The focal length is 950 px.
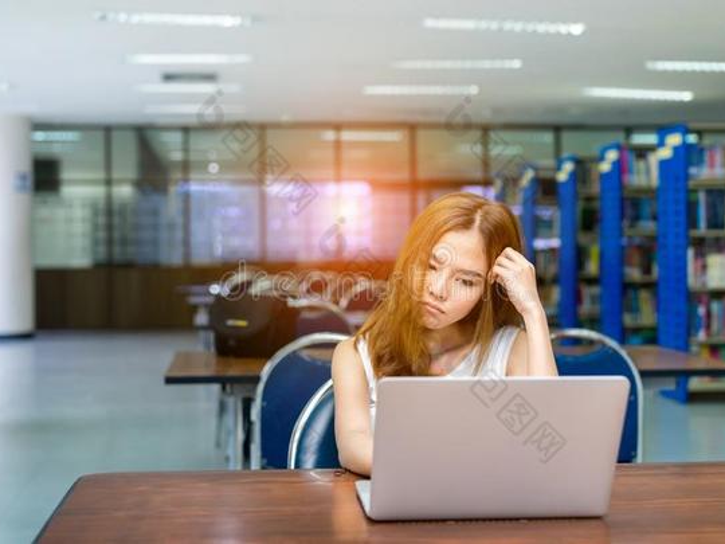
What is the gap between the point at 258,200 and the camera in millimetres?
12497

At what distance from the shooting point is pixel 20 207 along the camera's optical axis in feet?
36.4

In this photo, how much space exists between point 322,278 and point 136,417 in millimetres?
6090

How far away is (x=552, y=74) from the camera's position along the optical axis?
876 centimetres

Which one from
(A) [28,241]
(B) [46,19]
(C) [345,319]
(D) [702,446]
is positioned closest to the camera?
(C) [345,319]

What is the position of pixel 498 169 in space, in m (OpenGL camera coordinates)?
(1.76, 1.32, -12.21)

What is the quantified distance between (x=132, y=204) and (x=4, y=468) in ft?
26.7

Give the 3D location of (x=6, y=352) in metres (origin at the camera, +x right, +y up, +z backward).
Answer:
(-3.66, -0.83, -9.76)

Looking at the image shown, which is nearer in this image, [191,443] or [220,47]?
[191,443]

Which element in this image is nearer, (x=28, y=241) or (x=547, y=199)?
(x=547, y=199)

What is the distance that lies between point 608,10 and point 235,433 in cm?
417

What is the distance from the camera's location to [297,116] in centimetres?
1150

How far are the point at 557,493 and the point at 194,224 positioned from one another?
11620 mm

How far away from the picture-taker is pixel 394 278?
1.58 m

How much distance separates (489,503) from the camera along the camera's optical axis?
3.78 feet

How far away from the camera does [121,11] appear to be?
6.47 meters

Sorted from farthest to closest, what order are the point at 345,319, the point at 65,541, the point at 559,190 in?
the point at 559,190 → the point at 345,319 → the point at 65,541

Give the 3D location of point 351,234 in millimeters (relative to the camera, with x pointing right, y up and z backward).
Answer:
(-151, 498, -12535)

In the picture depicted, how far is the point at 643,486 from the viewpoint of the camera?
1.35 meters

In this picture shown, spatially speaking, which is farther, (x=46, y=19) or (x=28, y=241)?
(x=28, y=241)

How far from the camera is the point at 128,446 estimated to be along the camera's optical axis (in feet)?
16.5

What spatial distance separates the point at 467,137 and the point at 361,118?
149 cm

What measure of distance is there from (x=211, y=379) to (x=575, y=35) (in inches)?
200
